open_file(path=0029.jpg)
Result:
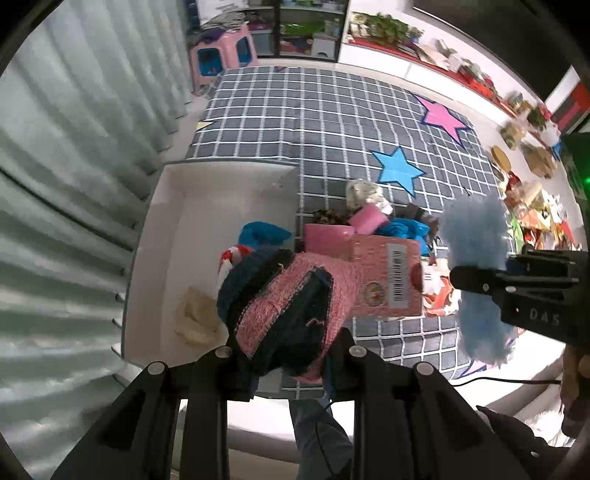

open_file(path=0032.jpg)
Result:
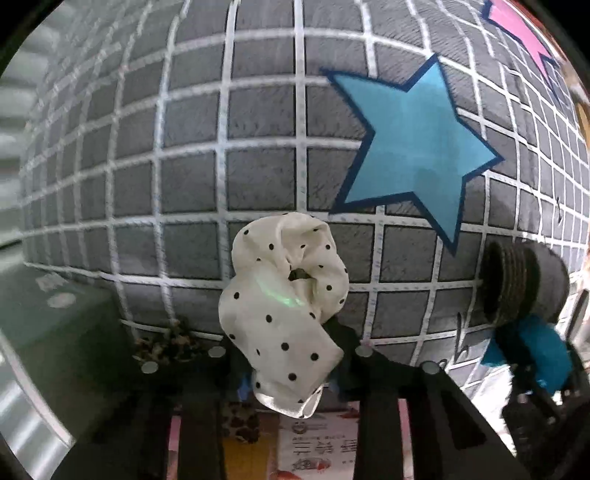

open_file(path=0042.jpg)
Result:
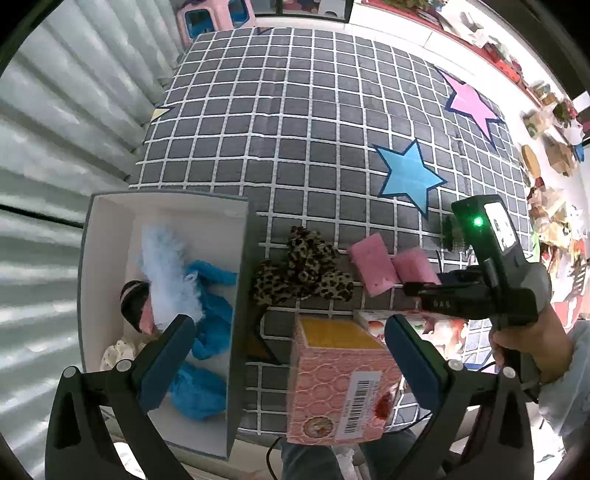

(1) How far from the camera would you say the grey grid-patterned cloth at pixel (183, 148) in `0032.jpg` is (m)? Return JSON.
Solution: {"value_m": 0.070}
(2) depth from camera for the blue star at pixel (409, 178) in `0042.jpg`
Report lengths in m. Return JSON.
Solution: {"value_m": 0.298}
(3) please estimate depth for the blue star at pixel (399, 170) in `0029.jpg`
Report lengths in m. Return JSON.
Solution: {"value_m": 0.413}
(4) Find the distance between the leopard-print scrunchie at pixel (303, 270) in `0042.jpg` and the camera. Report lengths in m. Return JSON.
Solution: {"value_m": 0.244}
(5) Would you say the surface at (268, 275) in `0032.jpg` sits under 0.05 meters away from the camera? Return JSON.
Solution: {"value": false}
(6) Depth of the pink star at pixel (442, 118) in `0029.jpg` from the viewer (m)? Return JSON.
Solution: {"value_m": 0.476}
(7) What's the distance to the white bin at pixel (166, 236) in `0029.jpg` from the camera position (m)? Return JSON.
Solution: {"value_m": 0.325}
